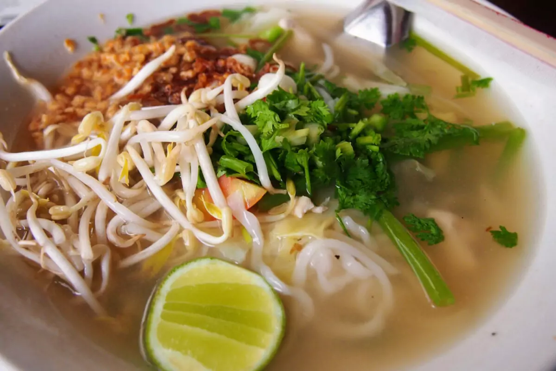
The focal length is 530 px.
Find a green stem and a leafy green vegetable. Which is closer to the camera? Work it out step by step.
Green stem: pixel (417, 260), depth ≈ 18.4 cm
Leafy green vegetable: pixel (418, 128), depth ≈ 20.8 cm
Comparison: 18.4 < 20.8
Answer: green stem
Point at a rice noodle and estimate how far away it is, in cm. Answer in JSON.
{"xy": [257, 253], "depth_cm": 19.4}
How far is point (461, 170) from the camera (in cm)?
21.6
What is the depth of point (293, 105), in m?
0.196
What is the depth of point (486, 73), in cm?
24.7
